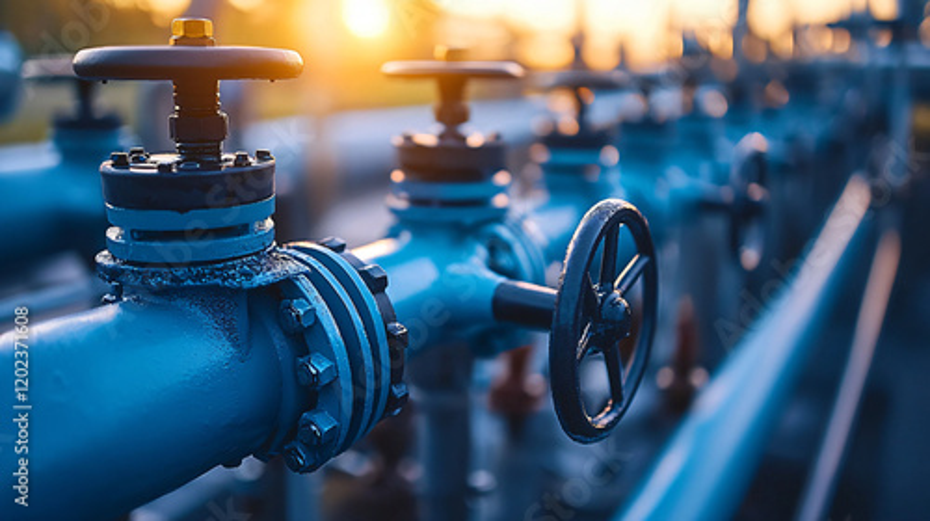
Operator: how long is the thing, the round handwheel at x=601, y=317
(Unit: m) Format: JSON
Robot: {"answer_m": 0.26}
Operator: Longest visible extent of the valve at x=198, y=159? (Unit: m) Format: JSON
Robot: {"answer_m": 0.24}
